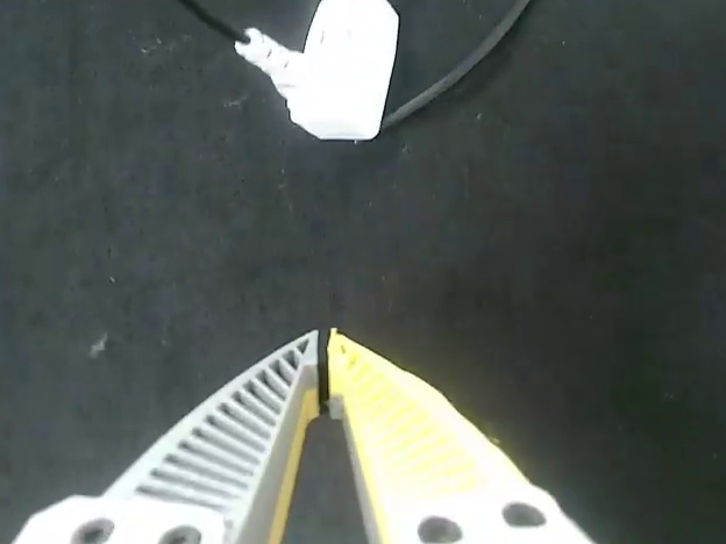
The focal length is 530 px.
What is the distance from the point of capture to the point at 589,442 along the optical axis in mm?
183

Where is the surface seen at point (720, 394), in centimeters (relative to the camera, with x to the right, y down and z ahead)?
(12.3, 4.2, 18.5)

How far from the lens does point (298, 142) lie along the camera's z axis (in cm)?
20.9

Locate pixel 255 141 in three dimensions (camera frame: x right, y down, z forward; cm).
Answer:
(-4.3, -5.2, 21.0)

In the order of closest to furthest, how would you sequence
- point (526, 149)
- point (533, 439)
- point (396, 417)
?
point (396, 417) → point (533, 439) → point (526, 149)

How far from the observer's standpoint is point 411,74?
0.215 metres

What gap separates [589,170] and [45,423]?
0.221m

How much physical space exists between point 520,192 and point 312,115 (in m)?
0.084

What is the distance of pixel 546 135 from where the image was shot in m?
0.208

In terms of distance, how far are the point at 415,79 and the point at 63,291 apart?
0.524 ft

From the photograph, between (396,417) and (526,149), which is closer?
(396,417)

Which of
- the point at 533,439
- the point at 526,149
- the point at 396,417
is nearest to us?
the point at 396,417

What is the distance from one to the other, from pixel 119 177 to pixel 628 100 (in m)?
0.203

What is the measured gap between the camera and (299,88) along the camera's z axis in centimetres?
18.1

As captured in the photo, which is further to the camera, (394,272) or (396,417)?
(394,272)

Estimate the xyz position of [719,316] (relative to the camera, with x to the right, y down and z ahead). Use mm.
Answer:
(126, 16, 191)

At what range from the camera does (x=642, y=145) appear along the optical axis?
0.206 metres

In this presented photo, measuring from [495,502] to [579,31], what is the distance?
205 millimetres

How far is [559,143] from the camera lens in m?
0.207

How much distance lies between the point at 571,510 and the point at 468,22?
0.188 metres

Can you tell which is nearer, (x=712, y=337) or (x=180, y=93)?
(x=712, y=337)

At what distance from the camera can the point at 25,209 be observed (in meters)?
0.206

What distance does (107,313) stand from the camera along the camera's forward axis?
19.6cm
